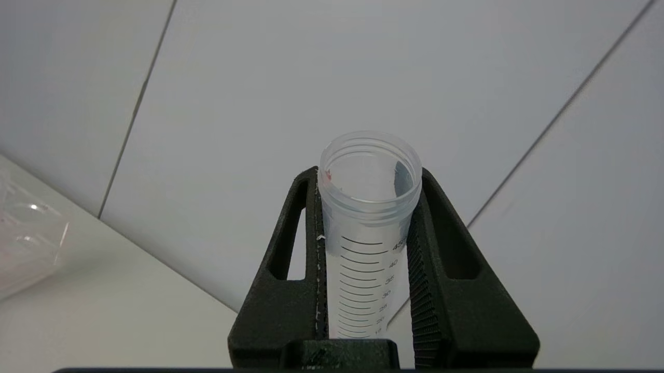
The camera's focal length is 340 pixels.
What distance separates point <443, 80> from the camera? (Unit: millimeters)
325 mm
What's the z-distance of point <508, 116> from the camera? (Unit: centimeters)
32.1 cm
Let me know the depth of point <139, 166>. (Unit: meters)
0.423 m
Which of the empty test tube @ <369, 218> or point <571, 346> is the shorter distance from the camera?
the empty test tube @ <369, 218>
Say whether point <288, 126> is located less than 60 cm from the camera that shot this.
yes
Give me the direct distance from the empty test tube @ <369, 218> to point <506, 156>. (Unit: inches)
9.9 in
